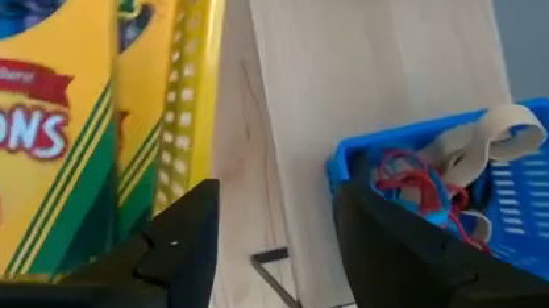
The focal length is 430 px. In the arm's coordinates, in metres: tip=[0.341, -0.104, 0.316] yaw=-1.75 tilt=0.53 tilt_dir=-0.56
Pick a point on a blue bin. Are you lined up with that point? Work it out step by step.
Blue bin: at (468, 194)
Going straight down, the gripper lands at: (197, 183)
Gap right in the image: about 0.180 m
Gap up in the image: about -0.008 m
Image right, in the arm's axes = (cos(yaw), sin(yaw)) = (cos(-1.75), sin(-1.75)) = (-0.178, -0.984)
Image up, in the arm's axes = (-sin(yaw), cos(yaw)) = (0.984, -0.178)
Move = gap right * image right + gap up * image up = 0.180 * (-0.178, -0.984) + (-0.008) * (0.984, -0.178) = (-0.040, -0.176) m
Target = tip + move = (0.341, -0.104) + (-0.040, -0.176) = (0.301, -0.280) m
Length of the move = sqrt((-0.040)^2 + (-0.176)^2) = 0.180 m
Lined up (within 0.02 m)? 0.180 >= 0.02, so no
